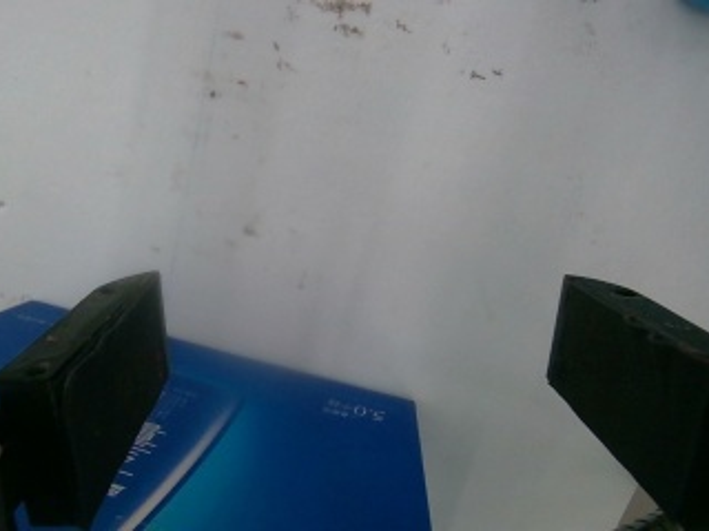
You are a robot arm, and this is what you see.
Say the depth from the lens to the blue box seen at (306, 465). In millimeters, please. 204 mm.
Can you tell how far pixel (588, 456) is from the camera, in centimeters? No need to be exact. 29 cm.
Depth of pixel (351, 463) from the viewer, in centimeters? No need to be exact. 21 cm.
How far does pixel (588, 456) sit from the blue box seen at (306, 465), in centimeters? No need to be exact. 18 cm.
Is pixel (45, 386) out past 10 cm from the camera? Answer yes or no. No.
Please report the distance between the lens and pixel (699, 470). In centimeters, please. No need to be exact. 7 cm.
